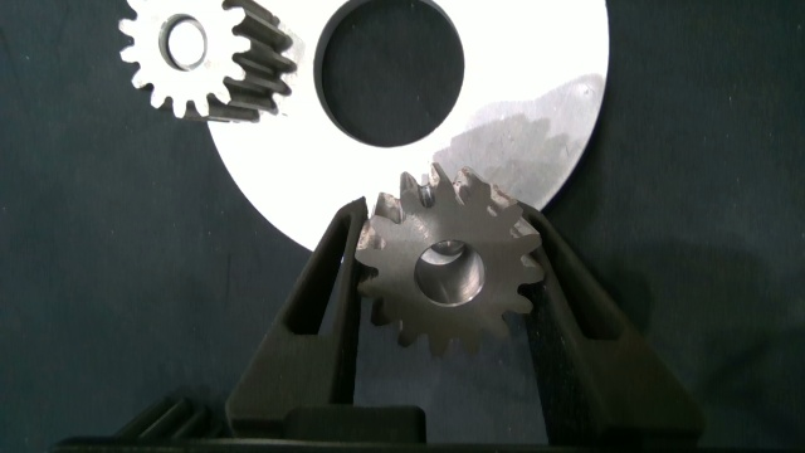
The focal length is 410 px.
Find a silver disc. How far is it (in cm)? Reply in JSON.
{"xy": [516, 130], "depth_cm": 13.2}
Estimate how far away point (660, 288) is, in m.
0.139
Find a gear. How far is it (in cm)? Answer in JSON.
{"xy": [445, 290], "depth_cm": 9.5}
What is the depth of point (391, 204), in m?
0.094
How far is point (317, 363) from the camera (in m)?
0.072
